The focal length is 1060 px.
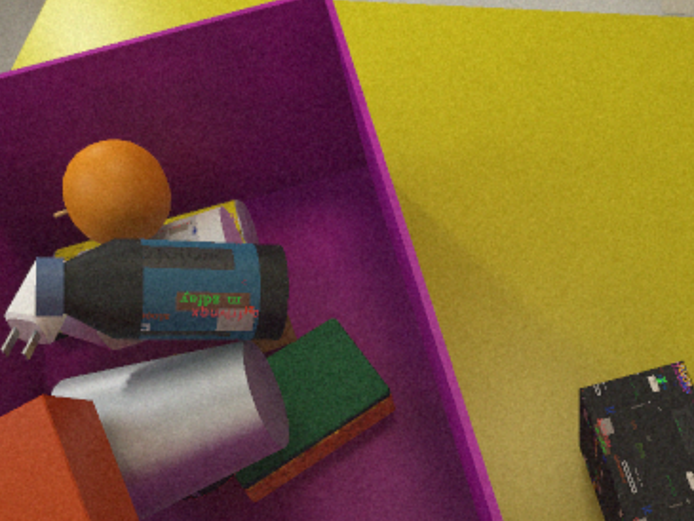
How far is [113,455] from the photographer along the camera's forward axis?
1.782 ft

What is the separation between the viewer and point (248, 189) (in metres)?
0.80

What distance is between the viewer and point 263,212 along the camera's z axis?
0.80 m

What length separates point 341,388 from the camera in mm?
671

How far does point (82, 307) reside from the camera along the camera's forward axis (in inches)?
21.70

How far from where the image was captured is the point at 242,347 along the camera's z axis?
0.57 metres

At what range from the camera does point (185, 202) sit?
798 mm

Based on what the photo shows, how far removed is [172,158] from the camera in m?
0.76

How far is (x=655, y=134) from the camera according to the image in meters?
0.78
